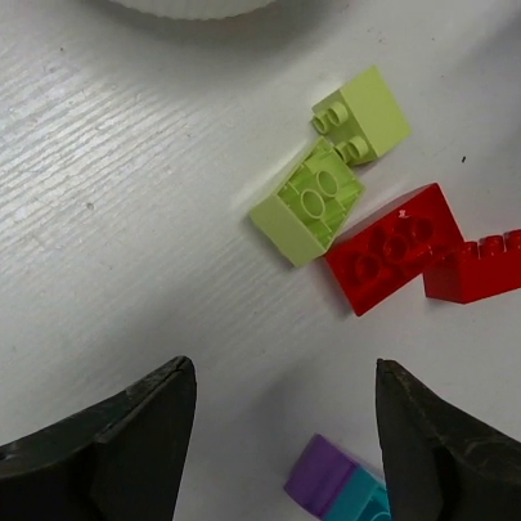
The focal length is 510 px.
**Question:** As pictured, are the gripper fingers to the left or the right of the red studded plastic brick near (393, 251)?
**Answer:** left

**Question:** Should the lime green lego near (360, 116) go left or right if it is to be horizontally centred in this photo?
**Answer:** left

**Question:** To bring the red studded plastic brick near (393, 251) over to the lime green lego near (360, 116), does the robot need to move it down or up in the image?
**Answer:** up

